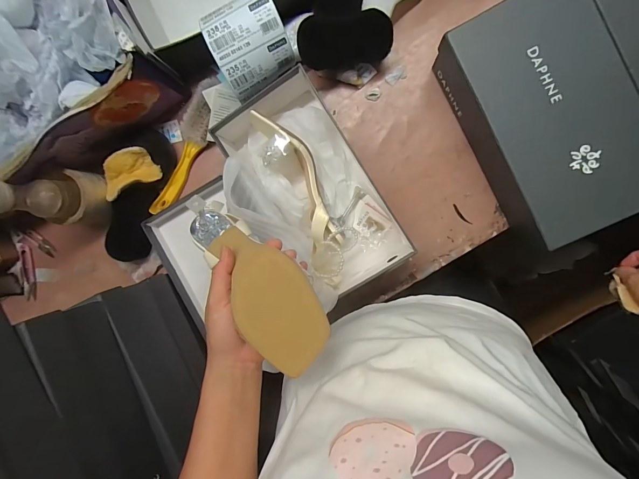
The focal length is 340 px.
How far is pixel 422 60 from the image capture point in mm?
509

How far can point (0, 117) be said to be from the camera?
18.96 inches

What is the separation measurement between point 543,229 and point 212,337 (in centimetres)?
40.3

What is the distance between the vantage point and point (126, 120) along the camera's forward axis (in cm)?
53.7

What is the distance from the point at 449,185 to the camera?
51.7 centimetres

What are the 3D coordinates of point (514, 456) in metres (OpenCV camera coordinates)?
(0.110, 0.122, 0.189)

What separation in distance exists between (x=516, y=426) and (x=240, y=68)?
50.0 centimetres

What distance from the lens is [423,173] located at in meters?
0.523

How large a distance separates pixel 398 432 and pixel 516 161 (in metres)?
0.346

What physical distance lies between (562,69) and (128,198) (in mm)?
631

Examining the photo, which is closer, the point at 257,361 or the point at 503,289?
the point at 257,361

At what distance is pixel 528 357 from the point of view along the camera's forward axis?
0.376 metres

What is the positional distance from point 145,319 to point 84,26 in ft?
1.273

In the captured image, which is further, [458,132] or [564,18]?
[458,132]

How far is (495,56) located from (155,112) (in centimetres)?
49.5

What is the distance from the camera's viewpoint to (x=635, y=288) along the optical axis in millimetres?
416

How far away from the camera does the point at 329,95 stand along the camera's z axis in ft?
1.775

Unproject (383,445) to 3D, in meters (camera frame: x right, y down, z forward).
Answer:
(0.043, 0.137, 0.223)

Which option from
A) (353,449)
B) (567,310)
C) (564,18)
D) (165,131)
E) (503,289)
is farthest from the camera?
(503,289)

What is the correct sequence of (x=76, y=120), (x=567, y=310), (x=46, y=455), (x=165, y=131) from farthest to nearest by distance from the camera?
1. (x=567, y=310)
2. (x=165, y=131)
3. (x=76, y=120)
4. (x=46, y=455)

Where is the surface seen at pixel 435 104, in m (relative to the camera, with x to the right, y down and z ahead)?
(0.177, -0.206, 0.512)

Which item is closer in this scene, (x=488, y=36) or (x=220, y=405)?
(x=220, y=405)

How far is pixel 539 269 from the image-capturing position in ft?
3.515
